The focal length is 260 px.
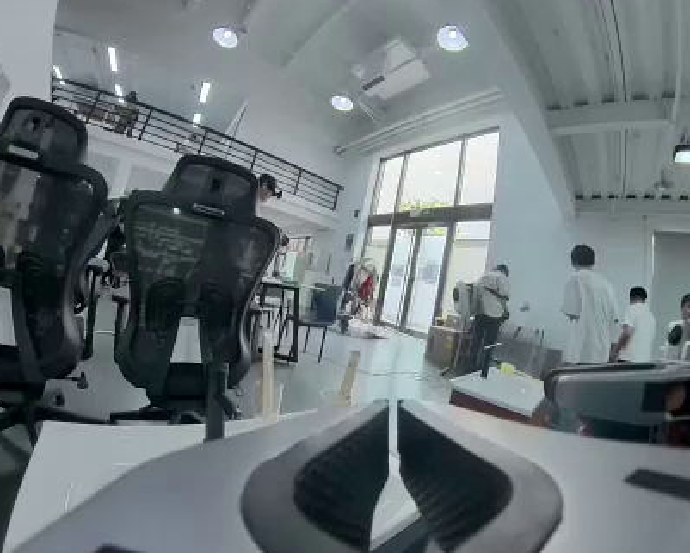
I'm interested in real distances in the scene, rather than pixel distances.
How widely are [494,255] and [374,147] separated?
429.6 centimetres

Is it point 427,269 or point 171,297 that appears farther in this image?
point 427,269

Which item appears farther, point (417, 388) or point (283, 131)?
point (283, 131)

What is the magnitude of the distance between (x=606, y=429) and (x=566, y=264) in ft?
12.623

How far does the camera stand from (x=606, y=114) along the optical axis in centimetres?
111.3

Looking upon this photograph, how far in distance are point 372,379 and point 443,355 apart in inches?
55.70

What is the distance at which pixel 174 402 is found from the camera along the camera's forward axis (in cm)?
79.4

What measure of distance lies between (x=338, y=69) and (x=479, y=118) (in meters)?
3.184

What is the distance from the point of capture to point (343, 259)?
621.4 cm

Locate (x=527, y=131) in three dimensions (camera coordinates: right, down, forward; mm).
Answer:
(1447, -1200, 1620)

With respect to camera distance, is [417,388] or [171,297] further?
[417,388]

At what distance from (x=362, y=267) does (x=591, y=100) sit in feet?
14.970

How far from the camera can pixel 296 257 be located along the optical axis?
661.7 cm

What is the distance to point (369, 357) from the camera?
10.294 feet

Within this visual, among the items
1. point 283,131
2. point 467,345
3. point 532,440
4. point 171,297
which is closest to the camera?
point 532,440

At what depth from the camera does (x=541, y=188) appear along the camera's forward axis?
3.113 meters

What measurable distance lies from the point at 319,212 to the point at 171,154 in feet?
11.884

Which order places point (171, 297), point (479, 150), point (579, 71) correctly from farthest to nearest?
point (479, 150), point (579, 71), point (171, 297)

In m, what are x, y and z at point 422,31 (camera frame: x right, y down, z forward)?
(1.151, -4.188, 3.278)

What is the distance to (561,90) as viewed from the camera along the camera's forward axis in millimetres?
1256

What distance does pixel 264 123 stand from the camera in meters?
5.515

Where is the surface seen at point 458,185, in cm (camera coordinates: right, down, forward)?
(215.5, -178.4, 452.0)

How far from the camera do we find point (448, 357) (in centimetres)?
324.2
